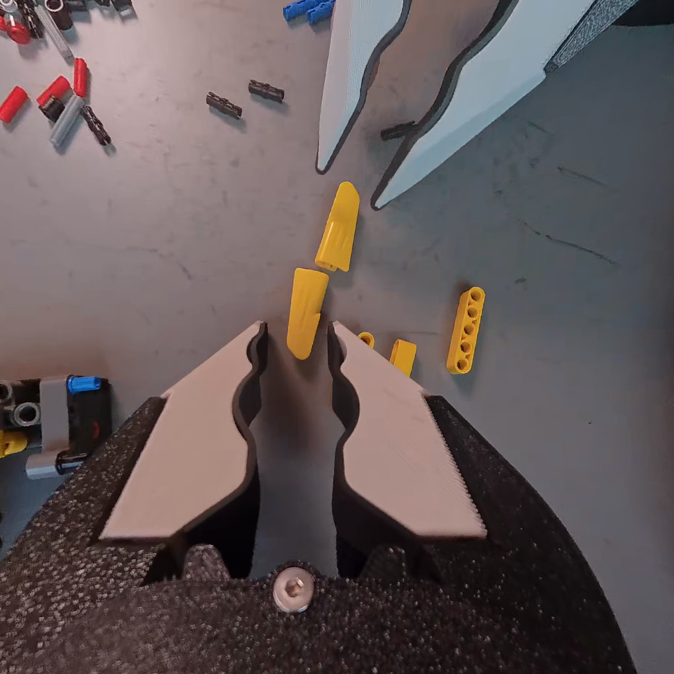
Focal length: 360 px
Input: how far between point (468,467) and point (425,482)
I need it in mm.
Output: 11mm.
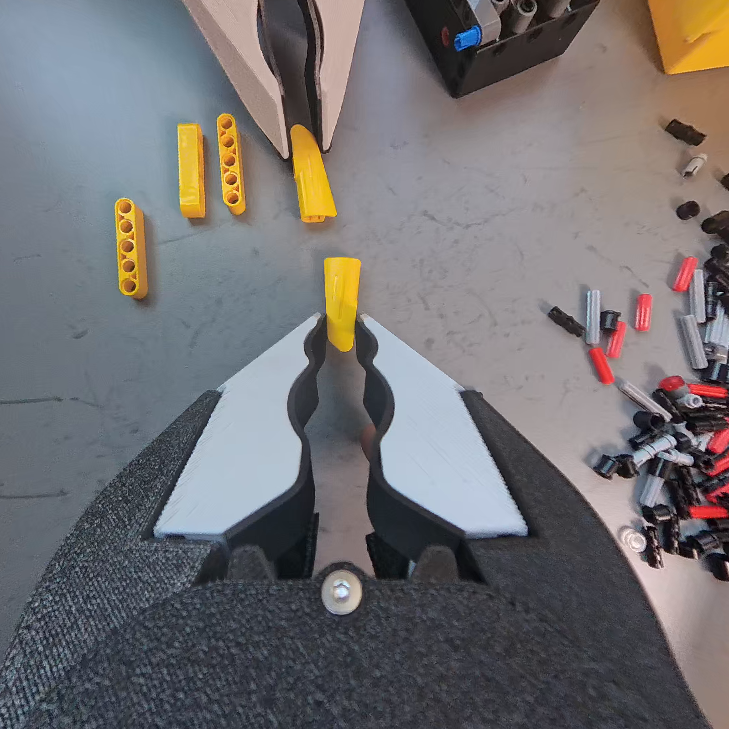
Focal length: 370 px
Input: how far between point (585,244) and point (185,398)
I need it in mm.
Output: 186mm.
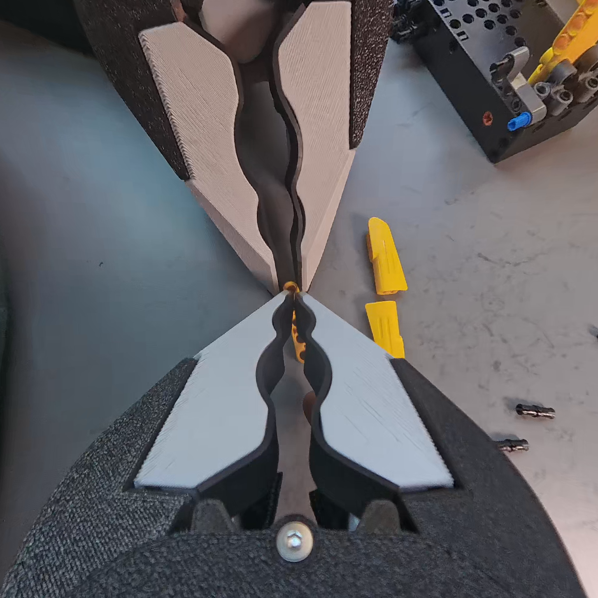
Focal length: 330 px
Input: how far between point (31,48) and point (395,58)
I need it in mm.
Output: 208mm.
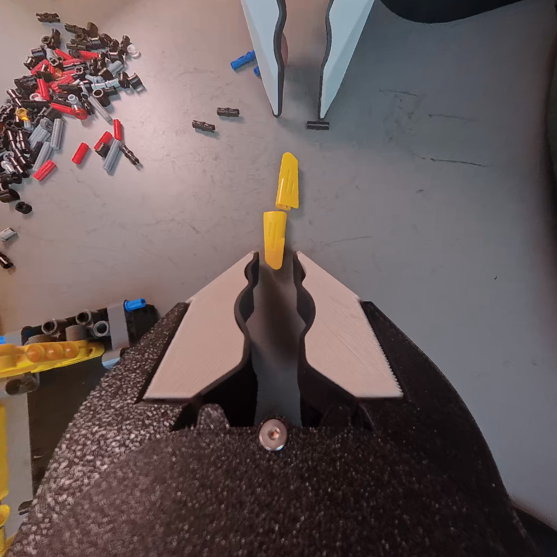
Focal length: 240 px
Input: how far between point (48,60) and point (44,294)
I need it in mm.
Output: 183mm.
